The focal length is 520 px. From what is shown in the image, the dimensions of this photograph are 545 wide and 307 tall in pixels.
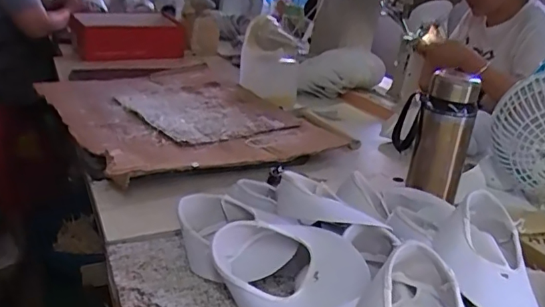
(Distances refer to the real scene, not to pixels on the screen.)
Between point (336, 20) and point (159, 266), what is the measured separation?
48.29 inches

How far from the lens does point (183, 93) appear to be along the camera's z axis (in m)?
1.219

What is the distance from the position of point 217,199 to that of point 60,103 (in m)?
0.606

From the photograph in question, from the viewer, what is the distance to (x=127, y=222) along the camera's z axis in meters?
0.741

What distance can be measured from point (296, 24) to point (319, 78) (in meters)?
0.358

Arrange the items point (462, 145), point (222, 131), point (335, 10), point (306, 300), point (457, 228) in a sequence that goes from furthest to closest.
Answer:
point (335, 10), point (222, 131), point (462, 145), point (457, 228), point (306, 300)

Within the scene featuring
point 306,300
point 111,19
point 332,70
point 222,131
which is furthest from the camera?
point 111,19

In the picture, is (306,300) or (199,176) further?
(199,176)

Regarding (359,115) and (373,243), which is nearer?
(373,243)

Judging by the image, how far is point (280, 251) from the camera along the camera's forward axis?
1.812 feet

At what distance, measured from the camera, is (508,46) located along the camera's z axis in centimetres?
140.5

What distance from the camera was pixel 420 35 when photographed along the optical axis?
4.616ft

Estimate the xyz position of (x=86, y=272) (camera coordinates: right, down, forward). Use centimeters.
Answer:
(-58.7, 37.8, 165.1)

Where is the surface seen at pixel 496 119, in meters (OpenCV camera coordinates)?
(0.387, -0.058, 0.885)

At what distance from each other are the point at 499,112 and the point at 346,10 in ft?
2.736

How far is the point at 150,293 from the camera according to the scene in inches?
21.66

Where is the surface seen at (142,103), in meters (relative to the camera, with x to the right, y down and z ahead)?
(-0.269, -0.102, 1.092)

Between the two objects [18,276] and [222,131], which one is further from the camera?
[18,276]

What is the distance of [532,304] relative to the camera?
0.517 meters

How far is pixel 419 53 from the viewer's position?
1.404 meters

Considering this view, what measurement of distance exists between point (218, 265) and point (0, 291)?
1346 mm

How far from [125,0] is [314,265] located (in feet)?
7.014

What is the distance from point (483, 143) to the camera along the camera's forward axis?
3.503 ft
